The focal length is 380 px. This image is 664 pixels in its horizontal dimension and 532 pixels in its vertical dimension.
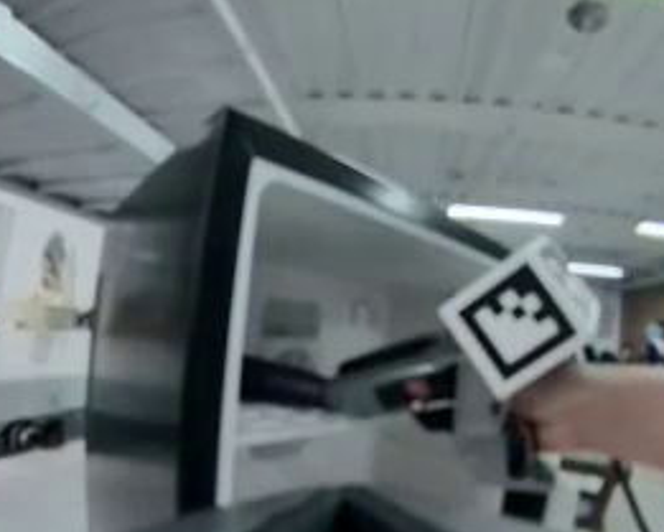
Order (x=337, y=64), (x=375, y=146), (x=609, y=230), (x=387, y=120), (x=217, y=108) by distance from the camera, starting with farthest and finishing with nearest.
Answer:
(x=609, y=230), (x=375, y=146), (x=387, y=120), (x=337, y=64), (x=217, y=108)

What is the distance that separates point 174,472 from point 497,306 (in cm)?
19.2

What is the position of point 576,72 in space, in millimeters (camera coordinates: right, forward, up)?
(1552, 2101, 1266)

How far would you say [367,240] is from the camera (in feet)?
1.047

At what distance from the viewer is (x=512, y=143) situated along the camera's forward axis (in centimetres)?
299.5

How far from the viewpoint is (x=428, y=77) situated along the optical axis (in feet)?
8.135

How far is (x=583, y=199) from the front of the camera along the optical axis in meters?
3.819

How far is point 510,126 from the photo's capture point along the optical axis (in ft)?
8.874

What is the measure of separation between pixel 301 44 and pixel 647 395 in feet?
8.575

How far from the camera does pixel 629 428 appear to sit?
190 mm

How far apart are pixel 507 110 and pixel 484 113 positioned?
0.554 ft

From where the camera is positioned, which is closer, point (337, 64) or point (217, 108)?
point (217, 108)

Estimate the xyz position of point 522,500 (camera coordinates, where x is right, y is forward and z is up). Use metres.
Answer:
(0.236, 0.393, -0.286)

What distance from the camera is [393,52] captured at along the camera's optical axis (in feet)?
7.483

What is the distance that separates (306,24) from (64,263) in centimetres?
317.2

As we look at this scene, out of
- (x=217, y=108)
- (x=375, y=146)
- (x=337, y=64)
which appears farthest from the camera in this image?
(x=375, y=146)

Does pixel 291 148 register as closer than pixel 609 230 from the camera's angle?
Yes

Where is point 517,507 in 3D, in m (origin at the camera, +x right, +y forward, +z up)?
(0.231, 0.393, -0.297)

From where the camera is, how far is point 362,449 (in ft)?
1.724

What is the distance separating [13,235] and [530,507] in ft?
14.540

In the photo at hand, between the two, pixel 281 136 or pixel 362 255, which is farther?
pixel 362 255

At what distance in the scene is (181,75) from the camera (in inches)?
42.26

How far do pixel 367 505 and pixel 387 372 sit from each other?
16.8 centimetres
